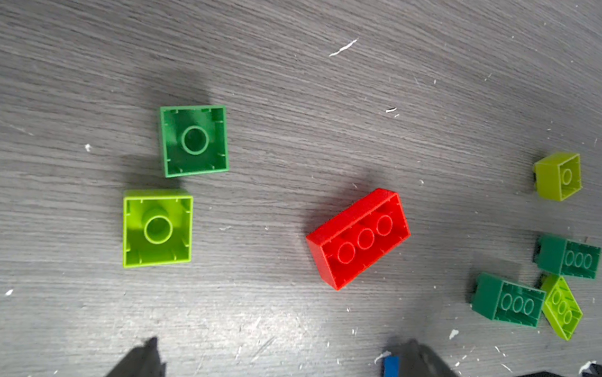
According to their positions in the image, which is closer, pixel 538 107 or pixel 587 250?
pixel 538 107

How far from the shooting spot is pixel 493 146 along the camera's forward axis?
309mm

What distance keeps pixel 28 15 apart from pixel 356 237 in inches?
7.99

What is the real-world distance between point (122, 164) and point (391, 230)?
0.561ft

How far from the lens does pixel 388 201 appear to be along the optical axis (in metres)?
0.239

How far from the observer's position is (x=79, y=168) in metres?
0.166

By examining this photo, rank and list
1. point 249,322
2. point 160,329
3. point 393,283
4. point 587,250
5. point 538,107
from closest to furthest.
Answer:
point 160,329, point 249,322, point 393,283, point 538,107, point 587,250

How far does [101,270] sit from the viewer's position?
17.8 cm

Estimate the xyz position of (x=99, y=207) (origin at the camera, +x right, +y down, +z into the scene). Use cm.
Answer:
(-10.3, 0.9, 17.3)

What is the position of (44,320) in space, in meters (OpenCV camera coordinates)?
(-0.127, 0.061, 0.169)

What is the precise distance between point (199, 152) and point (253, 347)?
0.410 feet

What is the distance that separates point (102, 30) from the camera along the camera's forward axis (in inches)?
6.37

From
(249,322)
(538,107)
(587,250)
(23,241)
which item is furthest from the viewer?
(587,250)

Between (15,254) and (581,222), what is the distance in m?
0.481

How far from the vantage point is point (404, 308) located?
0.941ft

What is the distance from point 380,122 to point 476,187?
0.376 feet

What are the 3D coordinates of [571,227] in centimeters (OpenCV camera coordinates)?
(27.1, 3.6, 38.4)

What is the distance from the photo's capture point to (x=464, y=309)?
1.056 feet

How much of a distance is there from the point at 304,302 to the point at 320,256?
0.039 m

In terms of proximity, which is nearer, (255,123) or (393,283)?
(255,123)

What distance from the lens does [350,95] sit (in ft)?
0.772

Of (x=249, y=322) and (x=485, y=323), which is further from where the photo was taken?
(x=485, y=323)

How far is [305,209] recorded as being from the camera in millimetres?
231
